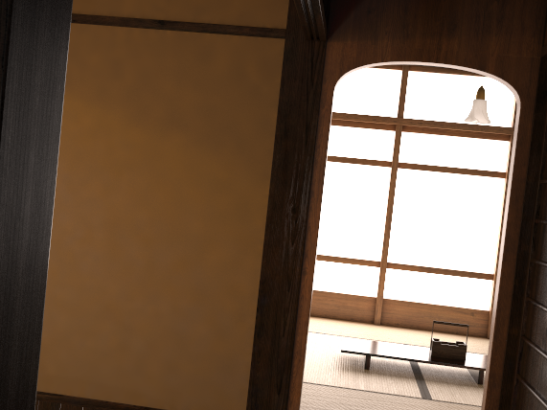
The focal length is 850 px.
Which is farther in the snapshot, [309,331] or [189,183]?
[309,331]

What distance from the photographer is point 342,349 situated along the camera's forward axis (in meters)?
6.25

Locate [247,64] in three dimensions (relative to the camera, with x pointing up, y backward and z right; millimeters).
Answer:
(727, -4427, -136)

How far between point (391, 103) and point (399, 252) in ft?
7.24

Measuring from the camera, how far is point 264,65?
14.5ft

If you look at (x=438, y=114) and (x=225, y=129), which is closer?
(x=225, y=129)

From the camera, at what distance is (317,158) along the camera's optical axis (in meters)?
4.39

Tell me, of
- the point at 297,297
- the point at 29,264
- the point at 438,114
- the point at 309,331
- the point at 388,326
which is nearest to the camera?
the point at 29,264

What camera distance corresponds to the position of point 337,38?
438 cm

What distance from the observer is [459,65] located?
4329 millimetres

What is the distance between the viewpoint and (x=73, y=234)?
452cm

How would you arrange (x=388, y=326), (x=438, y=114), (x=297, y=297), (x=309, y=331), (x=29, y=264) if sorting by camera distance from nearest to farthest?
1. (x=29, y=264)
2. (x=297, y=297)
3. (x=309, y=331)
4. (x=388, y=326)
5. (x=438, y=114)

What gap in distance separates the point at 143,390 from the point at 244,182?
4.06ft

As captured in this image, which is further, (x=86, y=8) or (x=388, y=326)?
(x=388, y=326)

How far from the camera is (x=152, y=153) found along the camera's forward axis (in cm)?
447

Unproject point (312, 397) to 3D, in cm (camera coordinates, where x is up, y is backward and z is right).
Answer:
(-117, -515, 24)

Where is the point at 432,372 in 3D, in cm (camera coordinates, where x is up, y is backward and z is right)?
(-125, -640, 118)

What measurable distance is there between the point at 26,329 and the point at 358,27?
3948 mm

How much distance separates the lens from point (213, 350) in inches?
175

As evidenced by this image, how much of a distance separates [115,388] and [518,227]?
2.25m

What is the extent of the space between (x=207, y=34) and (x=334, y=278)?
8585 mm

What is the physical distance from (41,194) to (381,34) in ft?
12.9

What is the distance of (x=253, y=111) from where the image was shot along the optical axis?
4.43 metres
